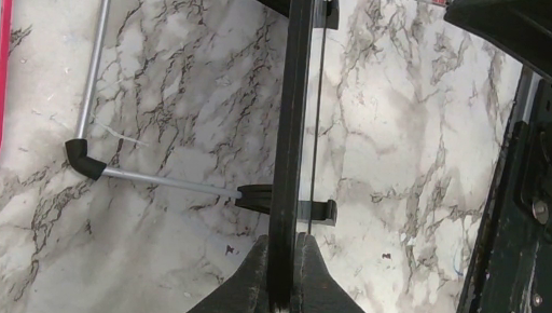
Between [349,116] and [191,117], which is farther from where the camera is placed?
[349,116]

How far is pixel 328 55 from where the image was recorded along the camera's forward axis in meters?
0.384

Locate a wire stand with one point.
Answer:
(99, 40)

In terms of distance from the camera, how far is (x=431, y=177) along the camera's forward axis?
41.4 centimetres

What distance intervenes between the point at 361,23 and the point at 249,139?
16.8 centimetres

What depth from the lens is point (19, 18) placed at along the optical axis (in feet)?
0.880

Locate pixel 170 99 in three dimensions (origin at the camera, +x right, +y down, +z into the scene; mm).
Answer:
(-65, -35, 302)

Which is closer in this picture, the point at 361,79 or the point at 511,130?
the point at 361,79

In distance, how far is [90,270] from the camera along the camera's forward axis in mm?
251

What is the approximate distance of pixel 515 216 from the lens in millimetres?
458

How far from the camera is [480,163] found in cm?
45.8

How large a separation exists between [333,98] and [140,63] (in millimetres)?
151

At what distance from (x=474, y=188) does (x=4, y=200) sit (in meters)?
0.387

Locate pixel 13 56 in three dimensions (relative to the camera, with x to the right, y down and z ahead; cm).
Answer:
(-13.9, -5.3, 26.2)

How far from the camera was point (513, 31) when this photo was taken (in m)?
0.262

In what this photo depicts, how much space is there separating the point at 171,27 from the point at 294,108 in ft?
0.771

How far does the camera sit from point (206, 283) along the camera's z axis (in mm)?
281

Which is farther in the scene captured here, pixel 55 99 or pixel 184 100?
pixel 184 100
